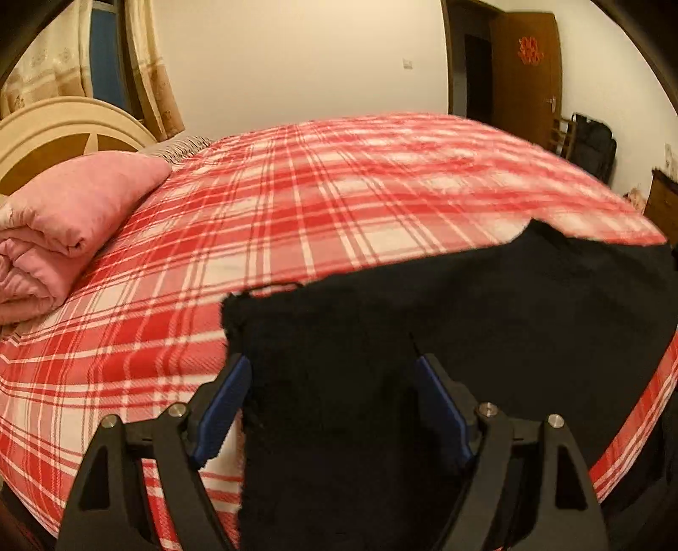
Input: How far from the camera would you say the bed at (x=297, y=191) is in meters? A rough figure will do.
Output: Depth: 0.37 m.
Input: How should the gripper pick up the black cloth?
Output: Pinch the black cloth gently by an edge or a raised fold, then lift it slowly so it doesn't drag the sheet along.
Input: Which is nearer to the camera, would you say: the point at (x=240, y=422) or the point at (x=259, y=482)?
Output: The point at (x=259, y=482) is nearer the lens.
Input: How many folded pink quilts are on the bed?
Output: There is one folded pink quilt on the bed.
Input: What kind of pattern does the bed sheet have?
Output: The bed sheet has a red and white plaid pattern.
